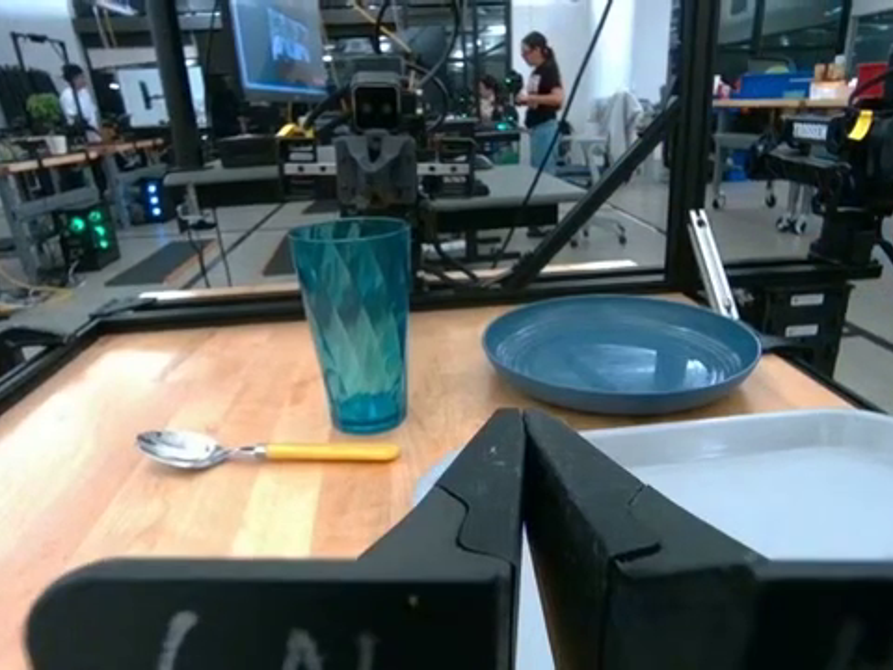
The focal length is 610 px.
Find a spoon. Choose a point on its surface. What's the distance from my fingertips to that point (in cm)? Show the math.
Where the fingertips would meet: pixel (522, 447), depth ≈ 11.0 cm
Spoon: pixel (186, 449), depth ≈ 44.0 cm
Ahead = object depth - fingertip depth = 44.0 - 11.0 = 33.0 cm
Right of the fingertips ≈ -21.5 cm
Down from the fingertips ≈ 6.0 cm
Total distance = √(ahead² + right² + down²) = √(33.0² + (-21.5)² + 6.0²) = 39.8 cm
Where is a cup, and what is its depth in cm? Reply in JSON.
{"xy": [352, 252], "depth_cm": 41.1}
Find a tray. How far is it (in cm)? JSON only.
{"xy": [830, 484], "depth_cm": 38.6}
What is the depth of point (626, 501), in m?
0.071
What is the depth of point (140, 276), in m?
4.311
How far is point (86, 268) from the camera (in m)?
4.636
